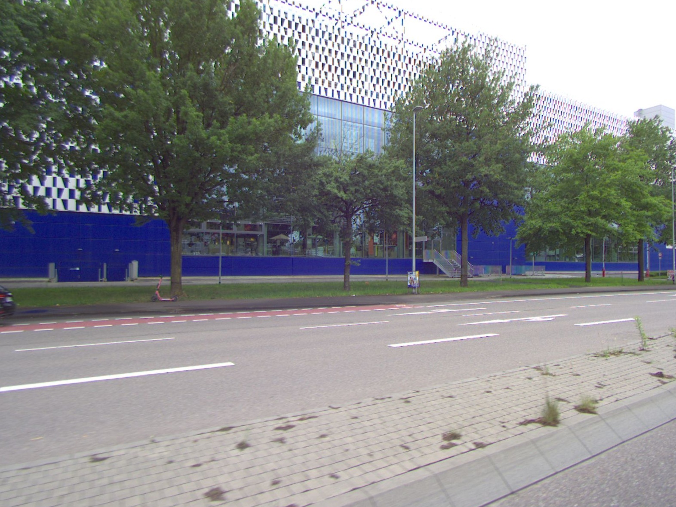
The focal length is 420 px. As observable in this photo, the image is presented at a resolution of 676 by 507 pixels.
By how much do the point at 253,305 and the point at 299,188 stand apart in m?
6.62

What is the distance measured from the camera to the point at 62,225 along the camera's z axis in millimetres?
30602

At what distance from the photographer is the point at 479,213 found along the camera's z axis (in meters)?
35.8

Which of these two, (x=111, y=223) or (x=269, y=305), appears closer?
(x=269, y=305)

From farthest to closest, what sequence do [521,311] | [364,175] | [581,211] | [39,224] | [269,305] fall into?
1. [581,211]
2. [39,224]
3. [364,175]
4. [269,305]
5. [521,311]

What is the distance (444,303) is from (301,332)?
31.0ft

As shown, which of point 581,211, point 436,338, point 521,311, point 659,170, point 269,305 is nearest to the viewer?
point 436,338

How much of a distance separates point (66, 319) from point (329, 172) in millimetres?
14794

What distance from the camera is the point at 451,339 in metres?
8.59

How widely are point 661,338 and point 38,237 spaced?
35174 millimetres

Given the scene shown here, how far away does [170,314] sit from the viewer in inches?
571

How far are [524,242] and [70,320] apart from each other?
4315 cm

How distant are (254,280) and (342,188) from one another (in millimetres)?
9789

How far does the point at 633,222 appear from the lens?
117ft

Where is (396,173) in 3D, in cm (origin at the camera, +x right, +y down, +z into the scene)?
(387, -510, 2814)

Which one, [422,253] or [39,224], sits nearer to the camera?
[39,224]

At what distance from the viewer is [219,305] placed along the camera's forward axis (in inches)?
692

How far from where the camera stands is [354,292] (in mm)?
22896

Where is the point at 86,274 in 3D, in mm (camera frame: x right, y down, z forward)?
(-18758, 1463, 31347)

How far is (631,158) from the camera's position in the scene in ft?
123

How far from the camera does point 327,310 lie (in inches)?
596

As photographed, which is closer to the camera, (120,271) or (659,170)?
(120,271)

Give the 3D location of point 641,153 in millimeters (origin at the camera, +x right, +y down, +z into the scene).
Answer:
(28343, -8984, 39916)
